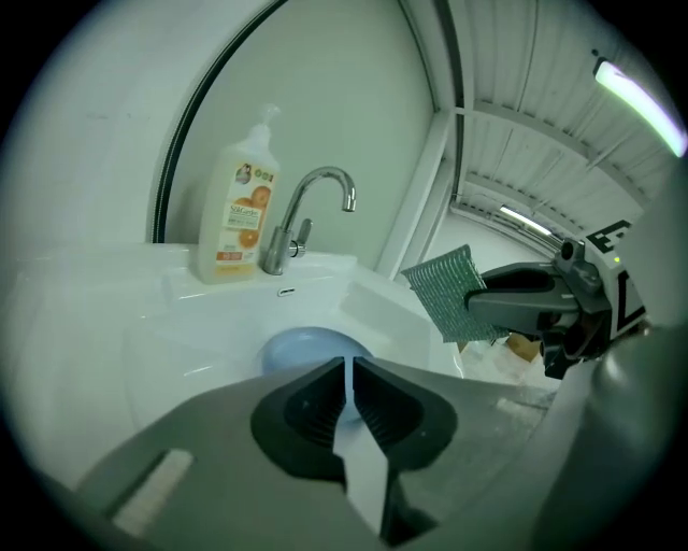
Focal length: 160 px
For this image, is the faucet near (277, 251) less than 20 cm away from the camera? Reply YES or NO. NO
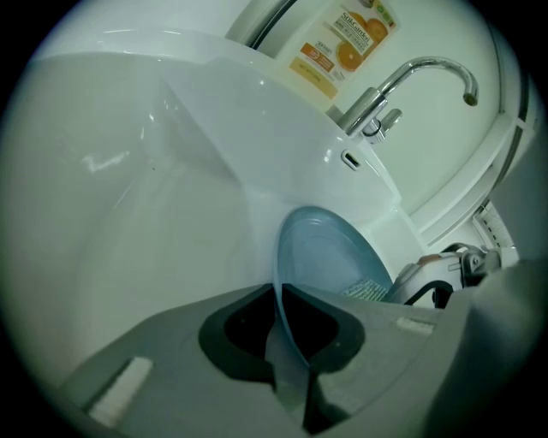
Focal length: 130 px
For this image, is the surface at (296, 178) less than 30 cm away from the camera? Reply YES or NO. YES
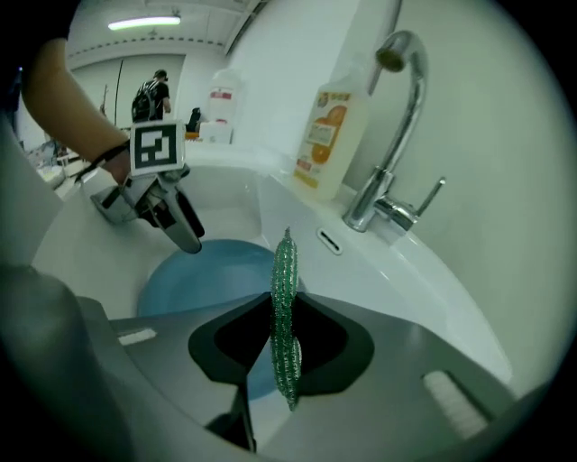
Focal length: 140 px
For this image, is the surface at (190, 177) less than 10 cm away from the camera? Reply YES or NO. NO
